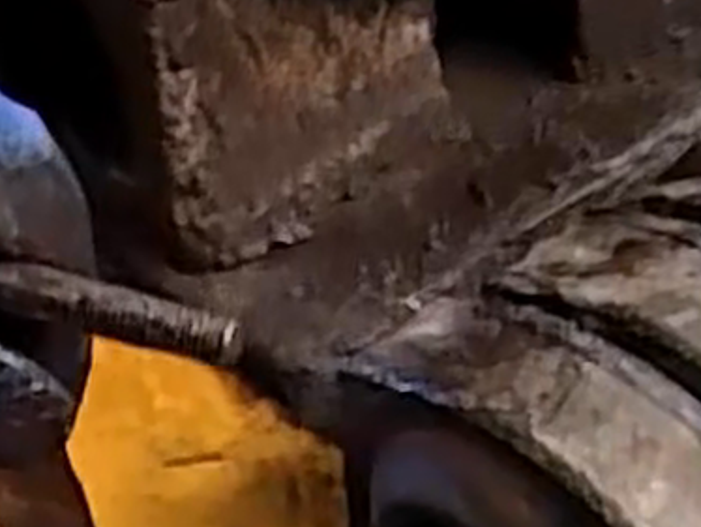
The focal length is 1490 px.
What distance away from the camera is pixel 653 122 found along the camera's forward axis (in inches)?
32.47

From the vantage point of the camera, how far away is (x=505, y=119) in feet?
2.77

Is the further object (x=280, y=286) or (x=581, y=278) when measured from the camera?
(x=280, y=286)

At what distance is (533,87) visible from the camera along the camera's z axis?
855mm

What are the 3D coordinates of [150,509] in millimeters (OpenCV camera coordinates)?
(-92, 113, 687)

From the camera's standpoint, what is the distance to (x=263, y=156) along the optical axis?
76.8cm

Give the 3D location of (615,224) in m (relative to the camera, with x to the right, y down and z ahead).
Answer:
(0.098, -0.015, 0.547)

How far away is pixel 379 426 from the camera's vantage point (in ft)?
1.66

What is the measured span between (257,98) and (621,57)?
248 millimetres

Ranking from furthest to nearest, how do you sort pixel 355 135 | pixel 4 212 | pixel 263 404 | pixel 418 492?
pixel 355 135 > pixel 263 404 > pixel 418 492 > pixel 4 212

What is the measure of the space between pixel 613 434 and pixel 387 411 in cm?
8.2

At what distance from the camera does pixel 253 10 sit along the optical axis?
72.1 centimetres

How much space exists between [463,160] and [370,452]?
349 millimetres

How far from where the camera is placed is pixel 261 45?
73.4cm

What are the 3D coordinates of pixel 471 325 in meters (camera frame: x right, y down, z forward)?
(0.042, 0.021, 0.514)

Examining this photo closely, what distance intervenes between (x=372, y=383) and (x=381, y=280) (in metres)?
0.26

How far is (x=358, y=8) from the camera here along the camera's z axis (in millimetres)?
764

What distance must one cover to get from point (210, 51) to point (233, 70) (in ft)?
0.06

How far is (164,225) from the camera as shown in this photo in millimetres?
768

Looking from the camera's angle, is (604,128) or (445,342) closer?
(445,342)

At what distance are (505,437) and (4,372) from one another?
172 millimetres

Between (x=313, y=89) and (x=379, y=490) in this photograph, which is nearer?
(x=379, y=490)

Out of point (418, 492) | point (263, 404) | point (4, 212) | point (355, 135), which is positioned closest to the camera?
point (4, 212)
